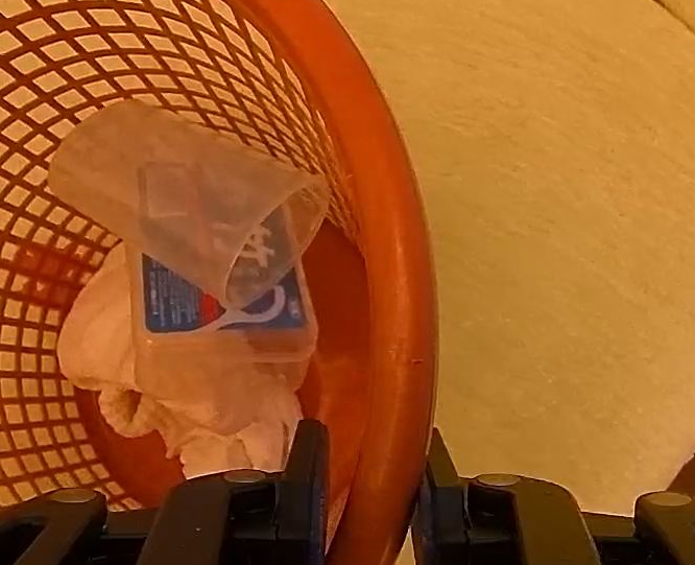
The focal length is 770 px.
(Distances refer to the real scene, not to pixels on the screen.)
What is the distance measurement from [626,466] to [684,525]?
23.9cm

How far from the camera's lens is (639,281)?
1.017 feet

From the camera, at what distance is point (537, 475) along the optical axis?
30.0cm

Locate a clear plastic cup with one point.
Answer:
[212, 212]

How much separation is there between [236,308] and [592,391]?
17.1cm

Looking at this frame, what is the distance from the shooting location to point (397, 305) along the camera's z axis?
109 millimetres

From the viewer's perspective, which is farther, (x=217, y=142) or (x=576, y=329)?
(x=576, y=329)

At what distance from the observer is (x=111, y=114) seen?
0.670ft

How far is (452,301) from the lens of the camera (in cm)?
31.8

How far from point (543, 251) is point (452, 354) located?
0.06 metres

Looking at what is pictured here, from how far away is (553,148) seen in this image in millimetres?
326

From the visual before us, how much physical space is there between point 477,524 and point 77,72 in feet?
0.54

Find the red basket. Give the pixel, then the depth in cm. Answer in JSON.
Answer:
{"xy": [402, 266], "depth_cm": 11.0}

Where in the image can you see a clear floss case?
[220,314]

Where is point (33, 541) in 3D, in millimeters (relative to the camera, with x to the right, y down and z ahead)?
(-34, 28, 77)

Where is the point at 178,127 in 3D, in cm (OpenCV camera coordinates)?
(-4.5, -4.1, 20.3)

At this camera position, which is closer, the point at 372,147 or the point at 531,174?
the point at 372,147

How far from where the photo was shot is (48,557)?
7.4 centimetres

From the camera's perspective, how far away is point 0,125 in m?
0.20
